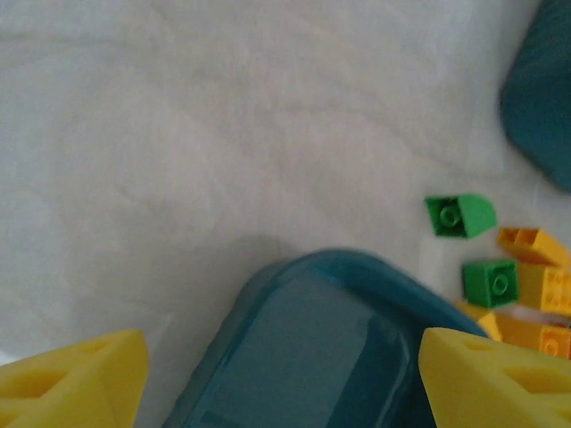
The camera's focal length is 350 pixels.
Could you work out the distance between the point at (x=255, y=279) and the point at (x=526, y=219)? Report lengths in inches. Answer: roughly 9.6 inches
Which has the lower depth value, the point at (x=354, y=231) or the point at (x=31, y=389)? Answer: the point at (x=31, y=389)
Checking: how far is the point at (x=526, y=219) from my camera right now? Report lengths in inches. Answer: roughly 11.6 inches
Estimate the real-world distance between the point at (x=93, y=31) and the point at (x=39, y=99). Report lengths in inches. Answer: roughly 1.8 inches
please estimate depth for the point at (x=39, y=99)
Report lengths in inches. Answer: roughly 6.9 inches
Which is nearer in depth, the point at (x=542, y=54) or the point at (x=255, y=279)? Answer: the point at (x=255, y=279)
